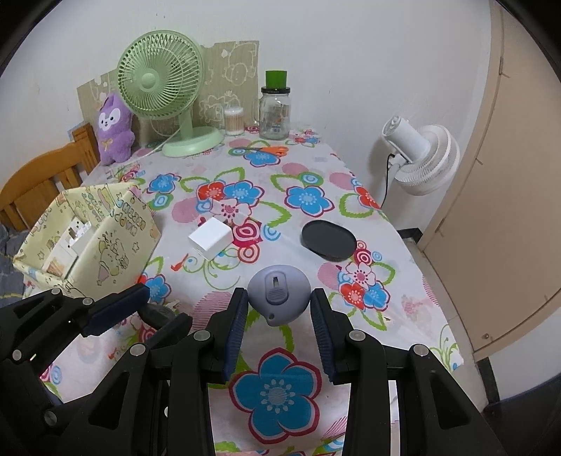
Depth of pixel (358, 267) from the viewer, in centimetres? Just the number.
26
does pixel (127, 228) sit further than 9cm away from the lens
Yes.
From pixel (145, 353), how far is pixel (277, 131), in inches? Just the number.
21
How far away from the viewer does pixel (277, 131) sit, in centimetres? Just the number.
49
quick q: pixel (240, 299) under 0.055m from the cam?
No.
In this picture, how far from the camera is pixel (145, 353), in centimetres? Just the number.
6
